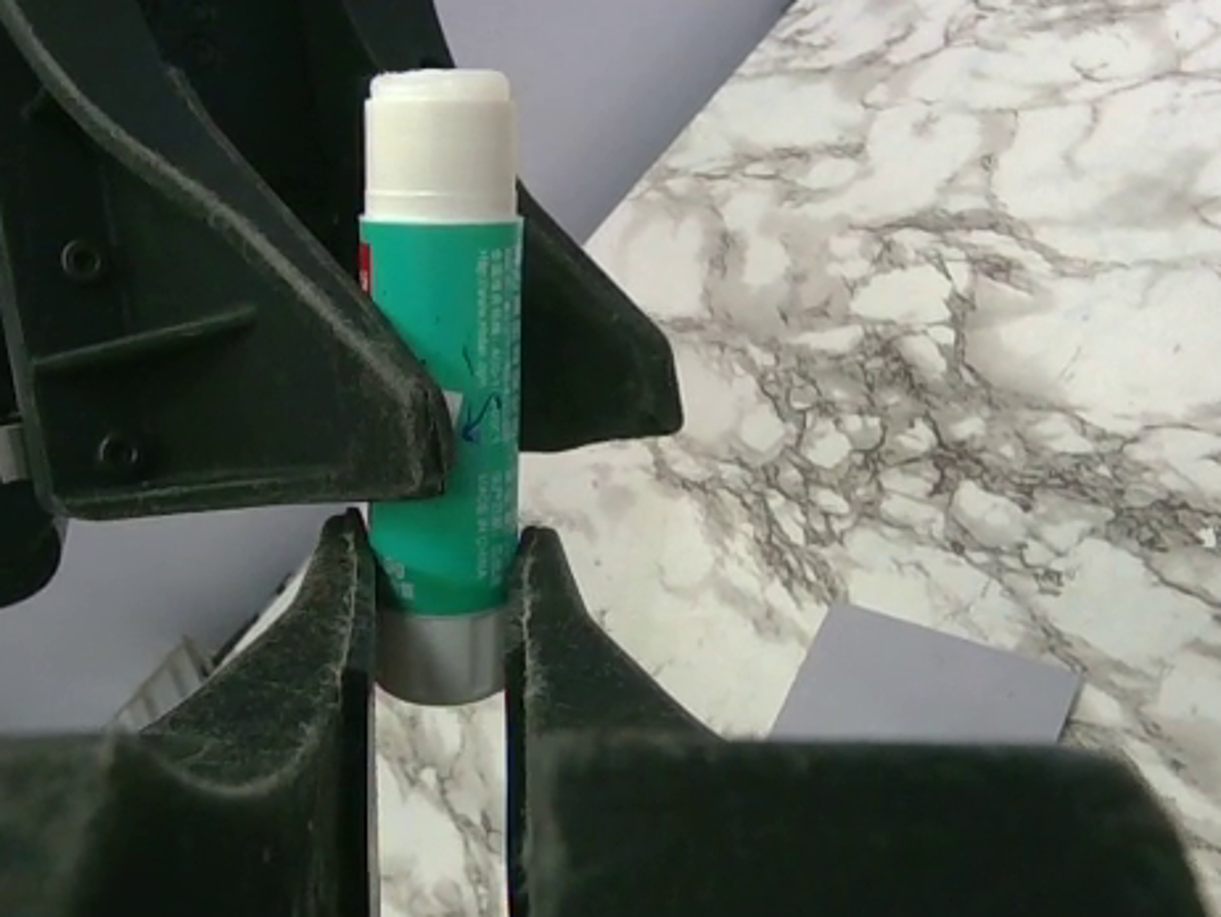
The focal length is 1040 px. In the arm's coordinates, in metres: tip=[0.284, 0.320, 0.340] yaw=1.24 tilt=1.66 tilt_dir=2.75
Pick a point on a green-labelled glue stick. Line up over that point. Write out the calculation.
Green-labelled glue stick: at (437, 228)
Spot straight below the gripper: (466, 550)
Error right in the image ~ 0.030 m (as if seen from straight overhead; perspective puts the point's pixel left of the landing spot)
Error up in the image ~ 0.002 m
Image right, in the arm's axes = (cos(yaw), sin(yaw)) = (cos(1.24), sin(1.24)) = (0.325, 0.946)
Image up, in the arm's axes = (-sin(yaw), cos(yaw)) = (-0.946, 0.325)
Move = error right * image right + error up * image up = 0.030 * (0.325, 0.946) + 0.002 * (-0.946, 0.325) = (0.008, 0.029) m
Goal = tip + move = (0.284, 0.320) + (0.008, 0.029) = (0.292, 0.349) m
Distance to move = sqrt(0.008**2 + 0.029**2) = 0.030 m
Lined up before the move (within 0.02 m)? 0.030 >= 0.02, so no
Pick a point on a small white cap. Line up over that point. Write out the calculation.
Small white cap: at (437, 128)
Spot straight below the gripper: (466, 550)
Error right in the image ~ 0.034 m (as if seen from straight overhead; perspective puts the point's pixel left of the landing spot)
Error up in the image ~ 0.009 m
Image right, in the arm's axes = (cos(yaw), sin(yaw)) = (cos(1.24), sin(1.24)) = (0.325, 0.946)
Image up, in the arm's axes = (-sin(yaw), cos(yaw)) = (-0.946, 0.325)
Move = error right * image right + error up * image up = 0.034 * (0.325, 0.946) + 0.009 * (-0.946, 0.325) = (0.003, 0.035) m
Goal = tip + move = (0.284, 0.320) + (0.003, 0.035) = (0.287, 0.355) m
Distance to move = sqrt(0.003**2 + 0.035**2) = 0.035 m
Lined up before the move (within 0.02 m)? 0.035 >= 0.02, so no
